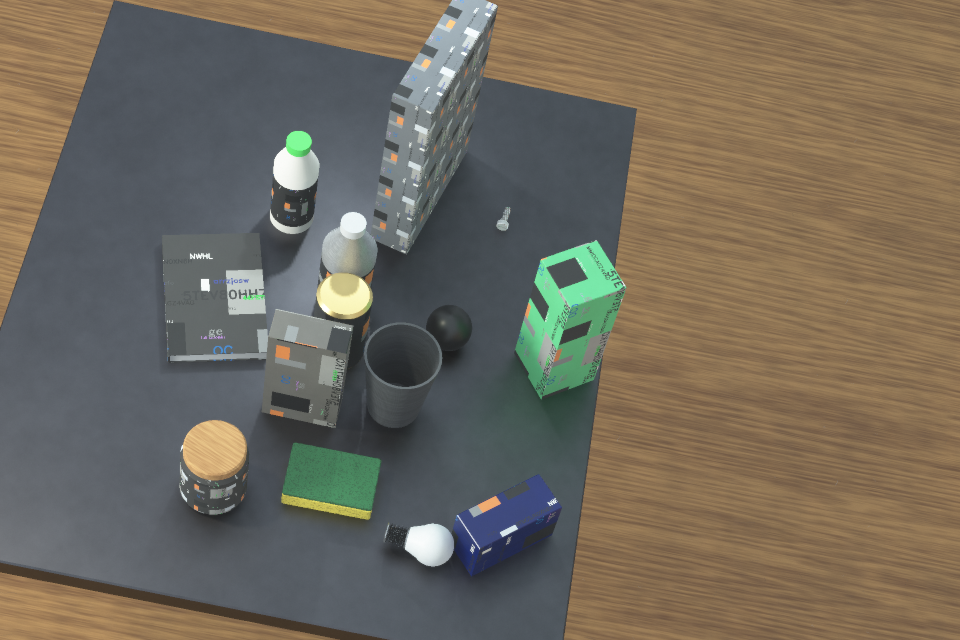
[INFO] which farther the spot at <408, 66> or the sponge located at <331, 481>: spot at <408, 66>
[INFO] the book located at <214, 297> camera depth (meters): 2.40
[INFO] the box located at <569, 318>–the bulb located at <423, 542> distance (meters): 0.30
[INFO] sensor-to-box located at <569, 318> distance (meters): 2.26
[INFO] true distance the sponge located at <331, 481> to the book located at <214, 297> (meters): 0.29
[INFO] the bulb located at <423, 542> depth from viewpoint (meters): 2.23
